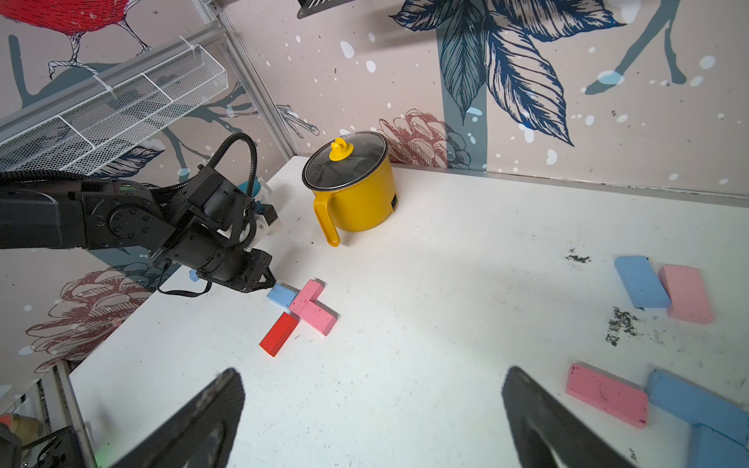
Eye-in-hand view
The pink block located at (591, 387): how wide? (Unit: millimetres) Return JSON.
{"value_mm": 32}

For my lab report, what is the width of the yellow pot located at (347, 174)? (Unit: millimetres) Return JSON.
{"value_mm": 151}

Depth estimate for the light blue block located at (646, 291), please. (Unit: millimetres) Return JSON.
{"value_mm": 308}

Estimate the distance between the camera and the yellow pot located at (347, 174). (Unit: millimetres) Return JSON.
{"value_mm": 453}

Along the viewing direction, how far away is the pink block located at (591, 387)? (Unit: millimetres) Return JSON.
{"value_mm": 269}

